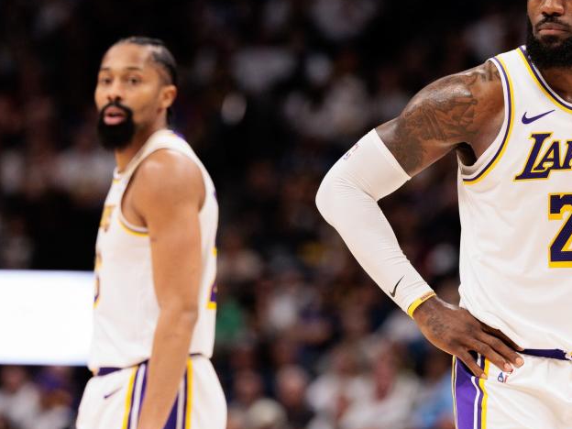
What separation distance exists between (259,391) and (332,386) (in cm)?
78

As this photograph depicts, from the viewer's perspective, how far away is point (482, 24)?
111 feet

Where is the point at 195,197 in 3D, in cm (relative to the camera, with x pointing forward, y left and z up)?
(1132, 39, 7)

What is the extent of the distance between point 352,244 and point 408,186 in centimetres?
2061

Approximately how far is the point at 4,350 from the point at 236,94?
221 inches

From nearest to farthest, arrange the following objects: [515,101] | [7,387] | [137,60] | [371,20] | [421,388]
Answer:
[515,101] → [137,60] → [421,388] → [7,387] → [371,20]

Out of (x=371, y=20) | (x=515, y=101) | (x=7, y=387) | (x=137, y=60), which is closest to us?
(x=515, y=101)

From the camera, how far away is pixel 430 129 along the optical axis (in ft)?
32.4

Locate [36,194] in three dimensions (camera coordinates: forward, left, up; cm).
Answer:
(3303, 318, 25)

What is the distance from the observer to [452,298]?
25742mm

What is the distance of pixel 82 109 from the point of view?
36.2 m

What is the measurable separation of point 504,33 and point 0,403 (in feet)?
26.7

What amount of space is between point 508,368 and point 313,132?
934 inches

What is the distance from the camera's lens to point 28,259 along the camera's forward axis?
31987 millimetres

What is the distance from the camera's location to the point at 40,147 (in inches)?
1335

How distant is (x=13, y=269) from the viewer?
32023 mm

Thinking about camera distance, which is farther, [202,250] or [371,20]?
[371,20]

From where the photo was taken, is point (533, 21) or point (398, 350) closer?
point (533, 21)

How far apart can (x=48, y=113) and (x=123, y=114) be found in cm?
2341

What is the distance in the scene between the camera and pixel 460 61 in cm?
3302

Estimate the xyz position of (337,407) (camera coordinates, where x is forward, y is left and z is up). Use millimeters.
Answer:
(25579, -512, -1907)

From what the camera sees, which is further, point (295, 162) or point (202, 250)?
point (295, 162)

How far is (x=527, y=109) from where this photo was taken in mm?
9843
